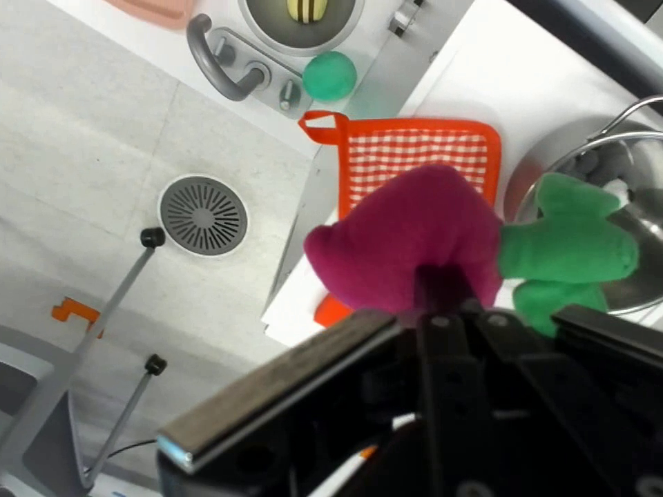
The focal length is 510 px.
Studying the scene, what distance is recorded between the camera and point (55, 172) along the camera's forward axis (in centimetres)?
137.3

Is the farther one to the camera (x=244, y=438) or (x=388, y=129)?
(x=388, y=129)

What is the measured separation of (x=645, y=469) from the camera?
0.230ft

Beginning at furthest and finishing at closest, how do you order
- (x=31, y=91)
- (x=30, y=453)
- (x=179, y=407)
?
(x=179, y=407) → (x=31, y=91) → (x=30, y=453)

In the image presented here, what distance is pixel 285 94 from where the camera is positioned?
0.659 m

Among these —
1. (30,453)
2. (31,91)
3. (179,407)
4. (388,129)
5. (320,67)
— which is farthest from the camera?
(179,407)

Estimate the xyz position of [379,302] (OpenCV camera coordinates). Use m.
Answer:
(0.016, 0.018, 0.171)

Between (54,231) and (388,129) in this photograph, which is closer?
(388,129)

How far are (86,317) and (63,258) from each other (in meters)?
0.208

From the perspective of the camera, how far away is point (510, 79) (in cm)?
31.3

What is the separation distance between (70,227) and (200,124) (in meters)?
0.514

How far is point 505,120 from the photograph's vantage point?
32.5cm

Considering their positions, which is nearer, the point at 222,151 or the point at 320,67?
the point at 320,67

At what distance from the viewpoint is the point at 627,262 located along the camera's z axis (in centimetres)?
16.1

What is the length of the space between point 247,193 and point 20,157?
59.7cm

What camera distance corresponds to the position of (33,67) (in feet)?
4.067

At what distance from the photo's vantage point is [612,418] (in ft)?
0.272

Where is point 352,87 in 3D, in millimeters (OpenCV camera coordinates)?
(28, -211, 661)

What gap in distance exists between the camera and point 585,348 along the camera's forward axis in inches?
4.50

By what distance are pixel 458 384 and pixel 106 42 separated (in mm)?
1319

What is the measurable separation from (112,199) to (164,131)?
0.859ft

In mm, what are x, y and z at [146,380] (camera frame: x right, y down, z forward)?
(-596, 427, 1665)

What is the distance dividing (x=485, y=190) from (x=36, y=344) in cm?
100.6
